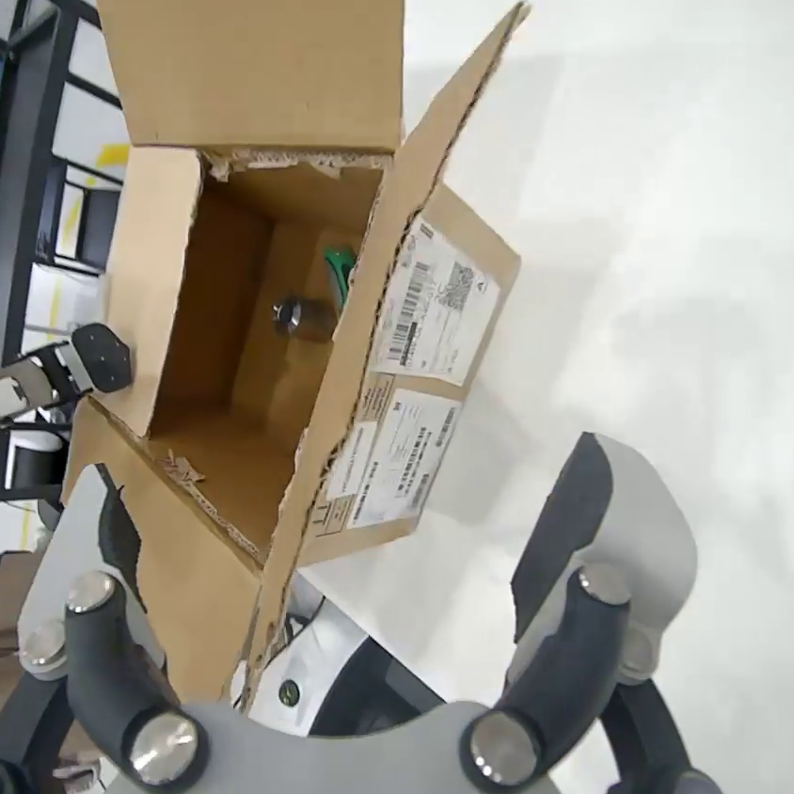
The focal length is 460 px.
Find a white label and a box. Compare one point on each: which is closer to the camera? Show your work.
White label: pixel (437, 309), depth ≈ 27.5 cm
Box: pixel (253, 44), depth ≈ 23.1 cm
Comparison: 23.1 < 27.5
Closer: box
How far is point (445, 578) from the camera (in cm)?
36.6
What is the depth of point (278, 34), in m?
0.216
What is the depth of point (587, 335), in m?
0.301
